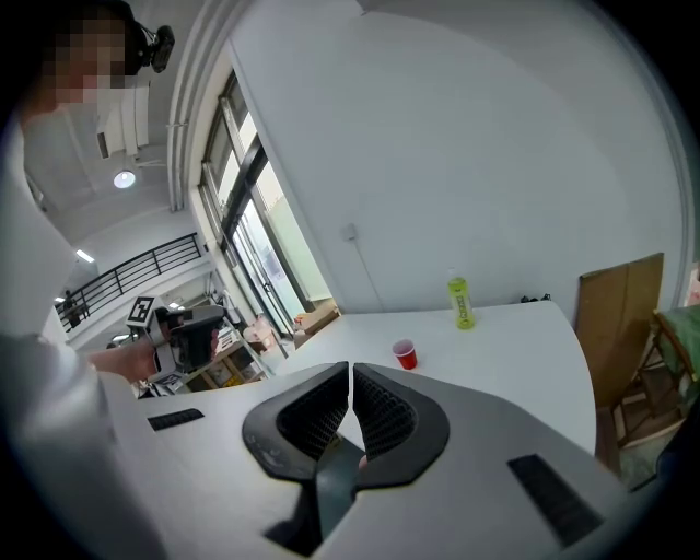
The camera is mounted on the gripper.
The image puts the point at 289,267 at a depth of 196.5 centimeters.
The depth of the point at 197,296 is 403.8 centimeters.
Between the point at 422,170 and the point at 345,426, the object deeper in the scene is the point at 422,170.
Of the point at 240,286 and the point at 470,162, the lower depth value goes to the point at 470,162.
